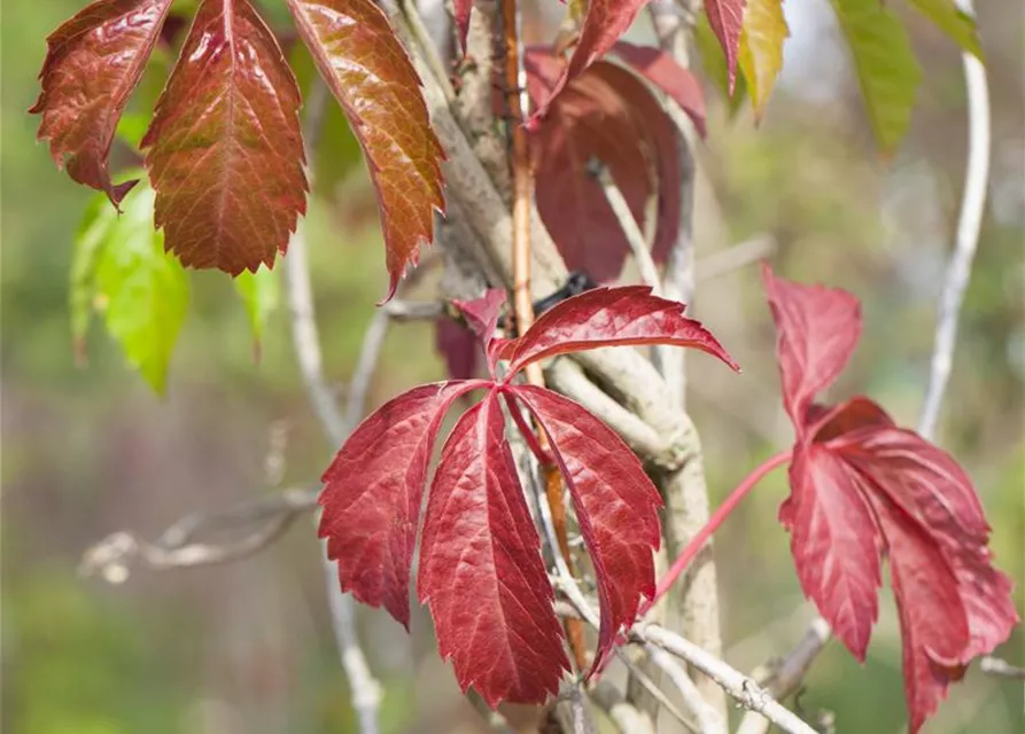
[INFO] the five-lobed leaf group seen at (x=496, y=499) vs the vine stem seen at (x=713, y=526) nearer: five-lobed leaf group
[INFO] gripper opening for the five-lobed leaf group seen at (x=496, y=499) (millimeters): 101
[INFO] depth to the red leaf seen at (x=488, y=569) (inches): 14.2
